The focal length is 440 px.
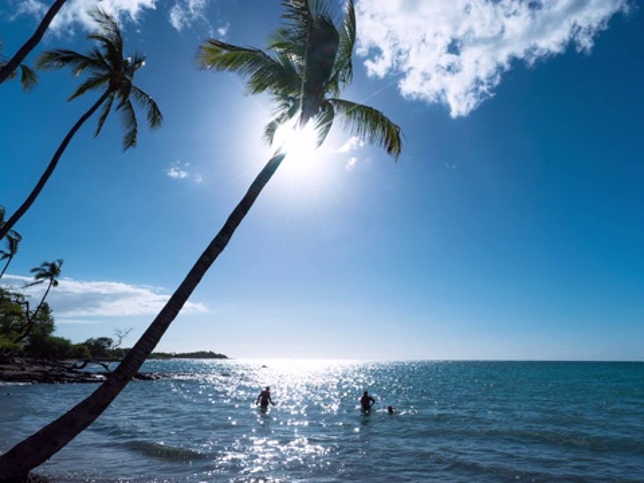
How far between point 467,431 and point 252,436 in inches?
423

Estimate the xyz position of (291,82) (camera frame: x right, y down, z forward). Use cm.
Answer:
(-72, -389, 1087)

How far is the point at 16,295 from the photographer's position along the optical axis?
48.9 metres

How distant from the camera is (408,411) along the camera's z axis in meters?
31.1

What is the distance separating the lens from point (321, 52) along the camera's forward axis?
33.9 ft

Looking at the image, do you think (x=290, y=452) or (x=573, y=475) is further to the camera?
(x=290, y=452)

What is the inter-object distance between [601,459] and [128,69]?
2160 centimetres

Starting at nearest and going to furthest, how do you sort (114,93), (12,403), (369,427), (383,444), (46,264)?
1. (114,93)
2. (383,444)
3. (369,427)
4. (12,403)
5. (46,264)

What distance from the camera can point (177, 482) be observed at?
39.5 feet

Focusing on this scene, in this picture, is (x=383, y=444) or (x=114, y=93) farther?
(x=383, y=444)

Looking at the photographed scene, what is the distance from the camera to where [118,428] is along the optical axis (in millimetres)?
21223

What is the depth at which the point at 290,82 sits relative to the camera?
10889 mm

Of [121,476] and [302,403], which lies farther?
[302,403]

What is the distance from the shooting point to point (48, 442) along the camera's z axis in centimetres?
765

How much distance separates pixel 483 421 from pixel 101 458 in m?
20.2

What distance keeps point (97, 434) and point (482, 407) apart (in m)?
26.6

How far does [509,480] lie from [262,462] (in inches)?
305

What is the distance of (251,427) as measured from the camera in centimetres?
2302

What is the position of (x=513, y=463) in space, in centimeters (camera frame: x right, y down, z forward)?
(665, 769, 1515)

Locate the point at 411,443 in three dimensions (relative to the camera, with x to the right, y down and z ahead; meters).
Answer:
(3.84, 8.61, 18.83)

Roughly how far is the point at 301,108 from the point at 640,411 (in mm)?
34859

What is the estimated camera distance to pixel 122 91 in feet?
49.4

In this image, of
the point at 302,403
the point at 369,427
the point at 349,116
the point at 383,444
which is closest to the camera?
the point at 349,116
